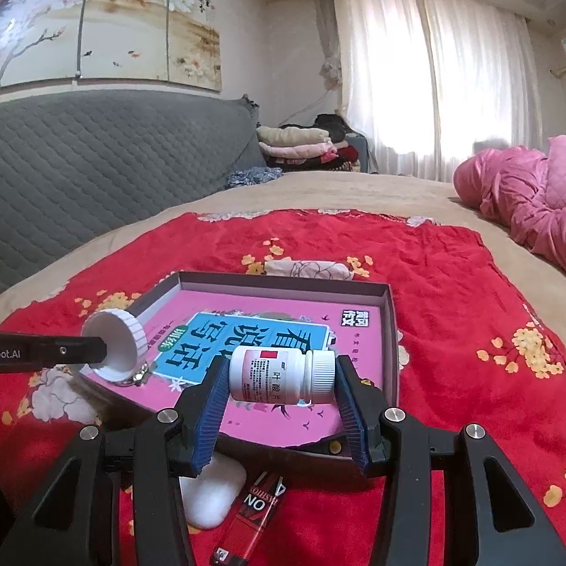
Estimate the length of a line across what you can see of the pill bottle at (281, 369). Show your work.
Physical size: about 2.6 cm
Opposite edges: (280, 405), (283, 347)
Size in the image = sqrt((283 - 280)^2 + (405 - 347)^2) = 58 px
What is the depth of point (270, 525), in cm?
12.8
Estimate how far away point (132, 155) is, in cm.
85.3
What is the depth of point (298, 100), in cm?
237.5
